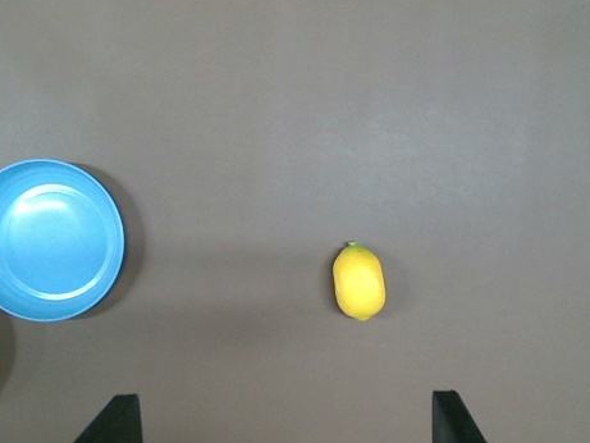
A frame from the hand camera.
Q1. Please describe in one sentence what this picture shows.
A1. The picture shows a plain greyish-brown surface viewed from above, with a blue plate at the left edge, a yellow lemon-like object to the right of centre, and two dark gripper fingers at the bottom edge.

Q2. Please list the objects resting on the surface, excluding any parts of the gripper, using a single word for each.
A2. Plate, lemon

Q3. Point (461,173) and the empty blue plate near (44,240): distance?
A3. 20.6 inches.

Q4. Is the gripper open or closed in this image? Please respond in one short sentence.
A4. The gripper is open.

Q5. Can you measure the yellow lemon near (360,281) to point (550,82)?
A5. 13.4 inches.

